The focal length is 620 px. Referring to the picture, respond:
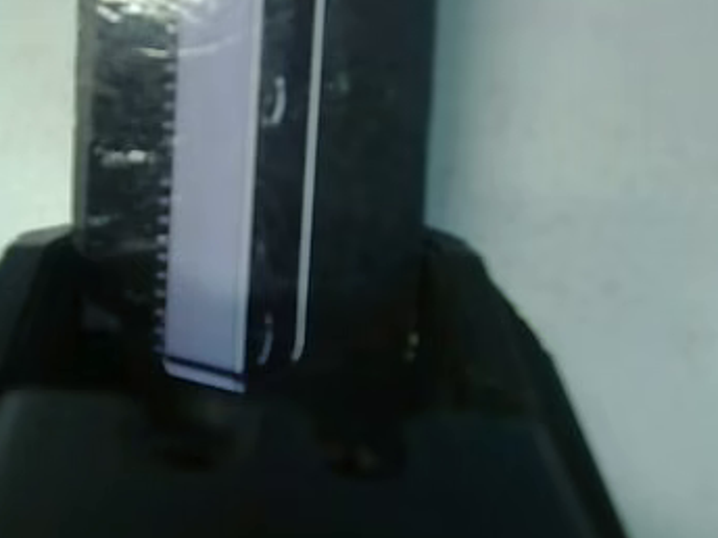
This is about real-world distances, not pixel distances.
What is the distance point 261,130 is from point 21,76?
6.1cm

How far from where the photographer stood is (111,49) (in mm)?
90

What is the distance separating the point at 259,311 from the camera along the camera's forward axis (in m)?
0.086

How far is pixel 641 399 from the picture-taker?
0.374ft

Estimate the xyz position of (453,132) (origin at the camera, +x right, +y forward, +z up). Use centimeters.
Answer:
(1.6, 11.8, 2.5)

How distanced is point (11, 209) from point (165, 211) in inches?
1.65

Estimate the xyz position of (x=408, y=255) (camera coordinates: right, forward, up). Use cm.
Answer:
(0.7, 9.5, 0.2)

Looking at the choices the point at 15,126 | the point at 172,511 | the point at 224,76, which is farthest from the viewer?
the point at 15,126

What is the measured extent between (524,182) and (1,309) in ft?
0.294

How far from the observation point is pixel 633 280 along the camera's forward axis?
0.117 meters

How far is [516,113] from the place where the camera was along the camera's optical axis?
120mm

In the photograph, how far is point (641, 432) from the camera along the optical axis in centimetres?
11.3

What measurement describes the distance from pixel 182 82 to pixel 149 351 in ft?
0.132

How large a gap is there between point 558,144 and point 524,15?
2.5cm

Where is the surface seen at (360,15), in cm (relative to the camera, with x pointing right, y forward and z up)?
(0.0, 9.2, 3.6)

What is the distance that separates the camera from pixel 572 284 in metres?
0.116

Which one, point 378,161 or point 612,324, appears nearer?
point 378,161

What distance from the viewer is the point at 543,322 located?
0.114m

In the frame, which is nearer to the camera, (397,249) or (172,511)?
(172,511)

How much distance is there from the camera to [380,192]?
0.093 m

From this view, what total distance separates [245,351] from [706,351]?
0.079 m

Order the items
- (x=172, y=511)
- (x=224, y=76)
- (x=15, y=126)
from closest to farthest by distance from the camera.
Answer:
(x=172, y=511) < (x=224, y=76) < (x=15, y=126)

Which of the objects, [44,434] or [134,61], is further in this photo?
[134,61]
